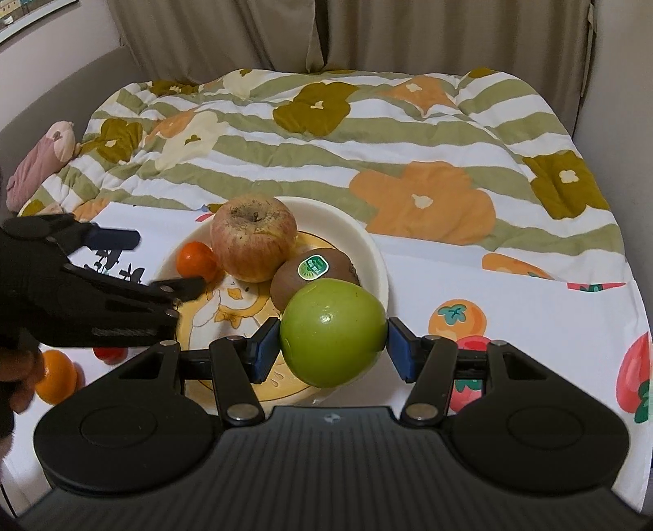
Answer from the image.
Question: How far should the jaws open to grab the smooth round green apple at [334, 325]?
A: 1.0 centimeters
B: 0.5 centimeters
C: 4.4 centimeters
D: 2.1 centimeters
Answer: C

